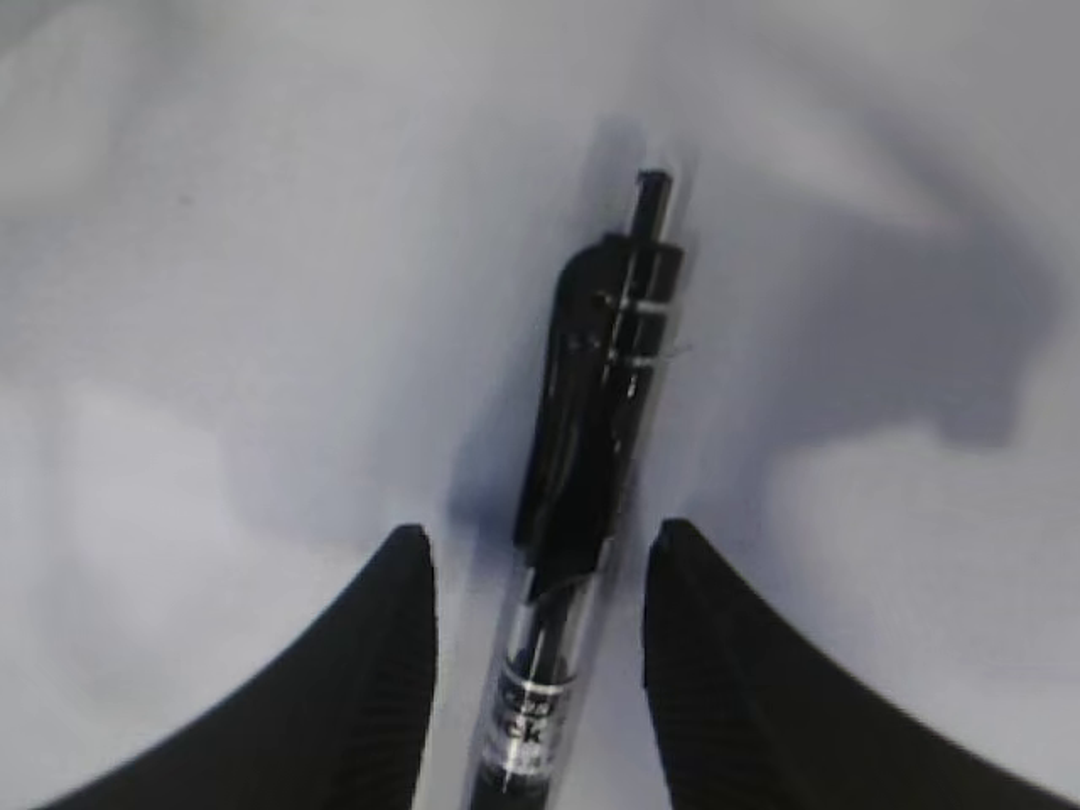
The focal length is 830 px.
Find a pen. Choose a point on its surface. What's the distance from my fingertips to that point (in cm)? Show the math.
Where the fingertips would meet: pixel (535, 545), depth ~ 12.1 cm
Pen: pixel (616, 287), depth ~ 11.0 cm
Forward = object depth - fingertip depth = 11.0 - 12.1 = -1.1 cm
Right of the fingertips ~ 1.1 cm
Down from the fingertips ~ -3.7 cm
Total distance = sqrt(forward**2 + right**2 + down**2) = sqrt((-1.1)**2 + 1.1**2 + (-3.7)**2) = 4.0 cm
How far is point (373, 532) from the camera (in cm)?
13.0
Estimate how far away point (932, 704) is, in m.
0.127
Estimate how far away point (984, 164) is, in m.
0.110
